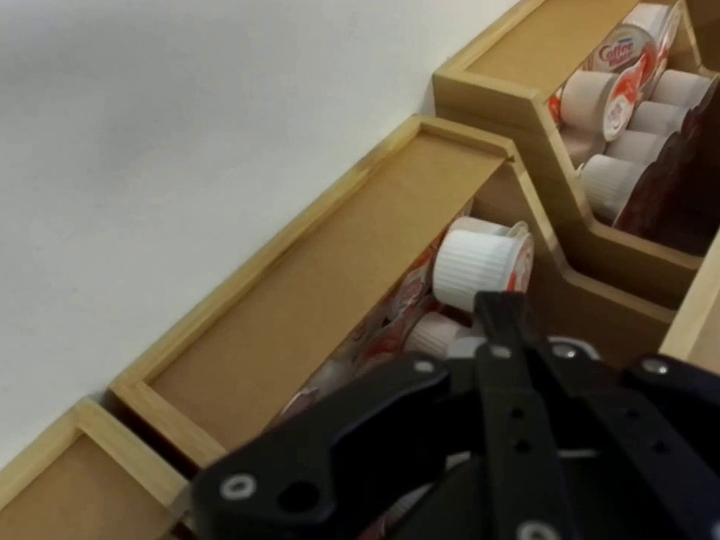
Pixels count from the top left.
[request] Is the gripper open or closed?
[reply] The gripper appears to be closed.
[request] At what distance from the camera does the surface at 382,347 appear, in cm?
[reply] 22.1 cm
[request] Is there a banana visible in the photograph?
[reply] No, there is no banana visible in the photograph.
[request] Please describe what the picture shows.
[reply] A black robotic gripper is positioned over tan, wooden-looking bins holding small white creamer cups with red and white lids, beside a plain white surface.
